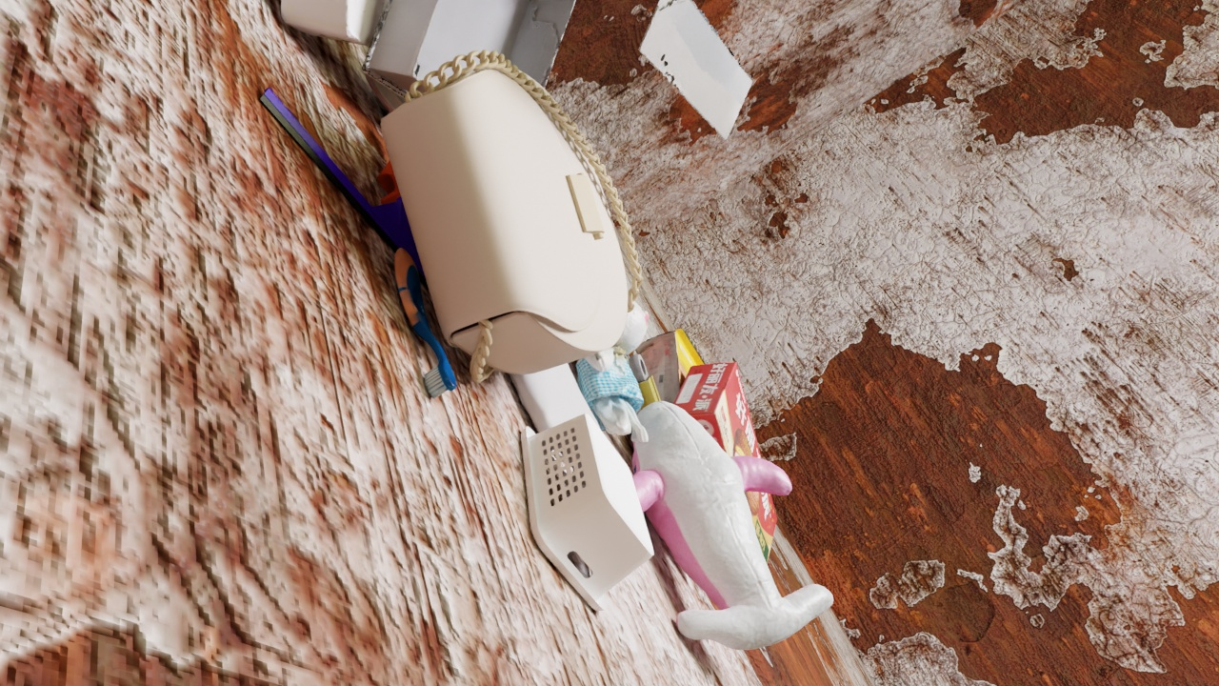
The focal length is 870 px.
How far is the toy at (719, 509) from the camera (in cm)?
82.6
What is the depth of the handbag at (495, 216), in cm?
62.3
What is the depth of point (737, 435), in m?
0.99
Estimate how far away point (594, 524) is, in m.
0.56
